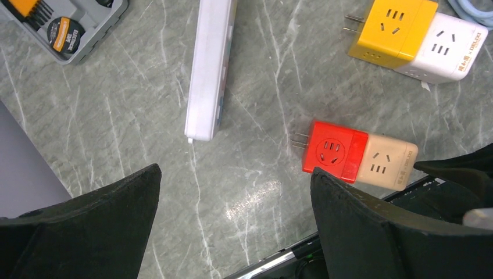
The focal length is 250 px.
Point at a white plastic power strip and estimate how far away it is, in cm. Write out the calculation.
Location: (207, 110)
Edge pixels: (191, 69), (226, 73)
Span in the image = √((226 − 191)² + (73 − 69)²) = 35 px
Actual span ≈ 3.5 cm
Distance from the camera = focal length × actual span / span in the image = 250 × 3.5 / 35 = 25.0 cm
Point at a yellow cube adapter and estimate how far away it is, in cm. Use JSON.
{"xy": [396, 21], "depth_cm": 25.1}
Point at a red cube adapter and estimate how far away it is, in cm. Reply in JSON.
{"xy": [363, 157], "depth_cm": 28.2}
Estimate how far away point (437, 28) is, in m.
0.255
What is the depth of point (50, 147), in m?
0.357
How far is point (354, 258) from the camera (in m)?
0.089
